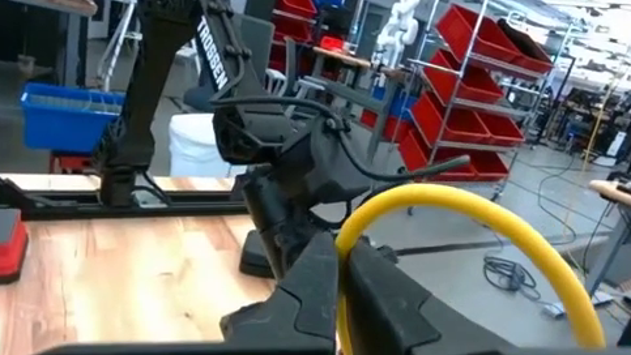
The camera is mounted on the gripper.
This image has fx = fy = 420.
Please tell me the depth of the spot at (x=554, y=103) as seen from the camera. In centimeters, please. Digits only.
520
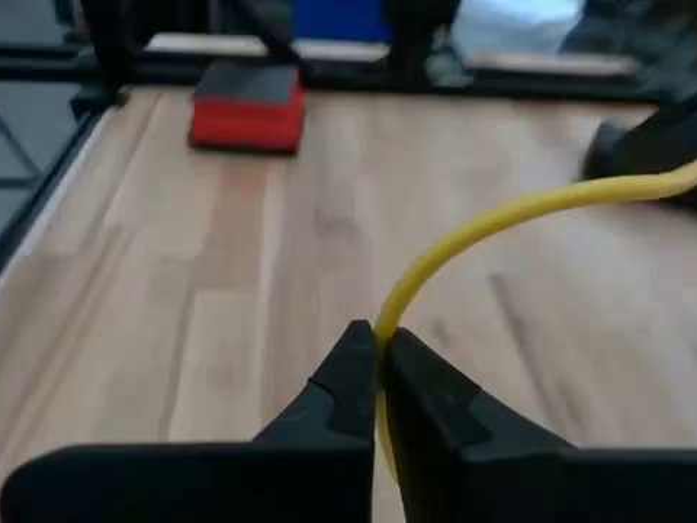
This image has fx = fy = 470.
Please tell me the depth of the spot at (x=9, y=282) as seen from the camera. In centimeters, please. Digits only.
32
